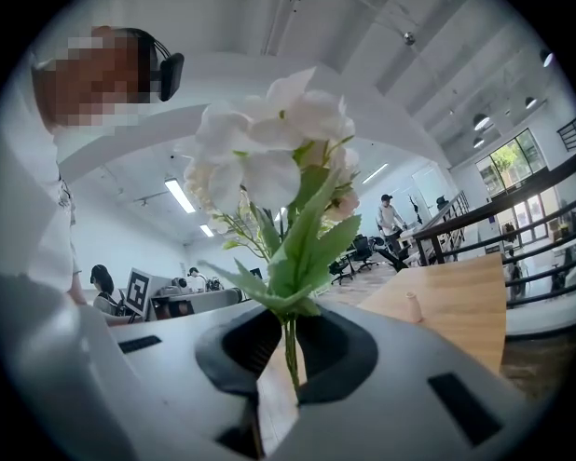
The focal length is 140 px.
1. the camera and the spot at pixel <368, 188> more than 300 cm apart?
Yep
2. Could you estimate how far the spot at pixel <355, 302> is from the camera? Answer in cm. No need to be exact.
231 cm
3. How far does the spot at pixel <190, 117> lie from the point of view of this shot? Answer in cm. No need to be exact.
61 cm
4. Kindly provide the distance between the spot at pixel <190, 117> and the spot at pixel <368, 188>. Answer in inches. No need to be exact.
254 in
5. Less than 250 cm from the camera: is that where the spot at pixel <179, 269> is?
Nope
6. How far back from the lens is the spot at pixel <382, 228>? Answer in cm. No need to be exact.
283 cm
